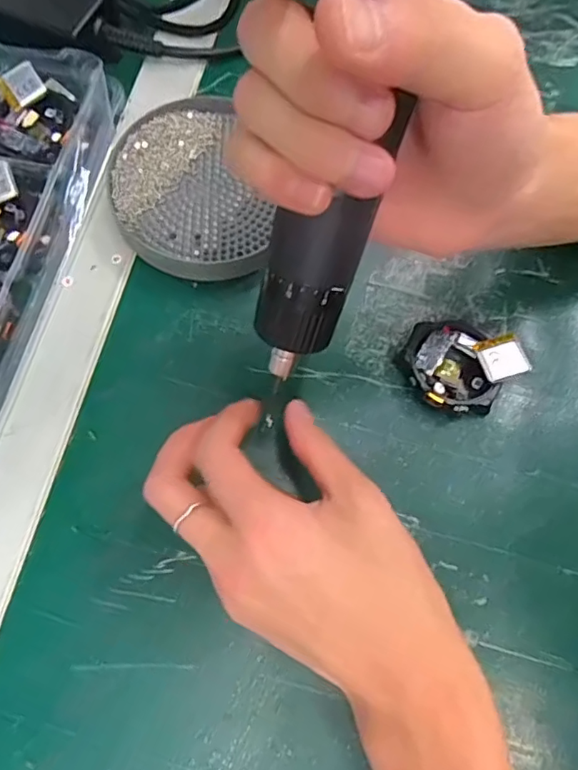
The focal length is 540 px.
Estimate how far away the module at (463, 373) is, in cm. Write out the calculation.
Endpoints: (397, 366), (531, 366)
Actual size: about 7.1 cm
Apparent size = 531 - 397 = 134 px
Depth = focal length * actual size / apparent size = 540 * 7.1 / 134 = 28.6 cm
